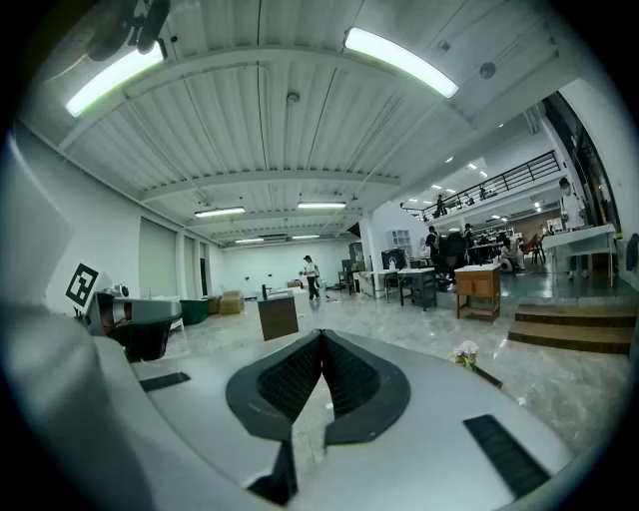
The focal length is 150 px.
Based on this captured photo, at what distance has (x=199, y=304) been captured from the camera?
10.429 feet

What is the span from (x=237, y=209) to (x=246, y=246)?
110.76 inches

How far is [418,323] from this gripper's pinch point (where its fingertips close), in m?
2.62

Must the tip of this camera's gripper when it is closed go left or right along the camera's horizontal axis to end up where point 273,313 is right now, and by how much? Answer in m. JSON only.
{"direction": "left", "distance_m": 0.638}

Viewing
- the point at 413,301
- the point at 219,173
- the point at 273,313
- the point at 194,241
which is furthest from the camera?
the point at 194,241

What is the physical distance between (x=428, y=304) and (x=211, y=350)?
158.15 inches

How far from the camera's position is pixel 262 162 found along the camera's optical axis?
2.12m

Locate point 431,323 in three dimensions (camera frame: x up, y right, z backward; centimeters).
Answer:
(-105.6, 165.8, -187.9)

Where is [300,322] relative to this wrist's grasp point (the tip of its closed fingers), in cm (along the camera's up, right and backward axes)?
(-136.1, -48.0, -282.9)

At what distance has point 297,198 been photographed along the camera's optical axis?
3.60 m

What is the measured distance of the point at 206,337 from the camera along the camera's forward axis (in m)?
2.19

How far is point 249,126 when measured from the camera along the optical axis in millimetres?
1399

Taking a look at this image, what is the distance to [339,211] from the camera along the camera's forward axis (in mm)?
4690

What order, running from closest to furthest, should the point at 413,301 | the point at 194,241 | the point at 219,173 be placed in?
the point at 219,173
the point at 413,301
the point at 194,241

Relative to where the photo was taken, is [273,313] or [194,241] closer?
[273,313]

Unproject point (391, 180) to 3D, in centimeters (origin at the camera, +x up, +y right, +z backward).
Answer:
(168.5, 153.6, -299.0)

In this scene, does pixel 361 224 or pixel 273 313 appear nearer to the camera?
pixel 273 313

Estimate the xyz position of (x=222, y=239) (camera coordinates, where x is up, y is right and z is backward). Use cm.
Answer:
(60.3, -381.7, -500.0)

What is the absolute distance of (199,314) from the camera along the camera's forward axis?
310.4 cm

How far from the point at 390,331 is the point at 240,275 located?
5.39 metres

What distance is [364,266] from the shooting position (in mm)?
5368

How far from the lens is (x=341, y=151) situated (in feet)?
7.01

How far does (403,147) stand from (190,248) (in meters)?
6.52

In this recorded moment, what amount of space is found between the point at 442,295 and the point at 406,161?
8.871ft

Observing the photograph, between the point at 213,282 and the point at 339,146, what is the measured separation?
6.08 m

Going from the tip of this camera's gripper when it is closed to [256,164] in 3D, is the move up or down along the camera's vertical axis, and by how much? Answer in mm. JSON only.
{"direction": "up", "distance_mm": 1564}

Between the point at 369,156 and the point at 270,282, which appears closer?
the point at 369,156
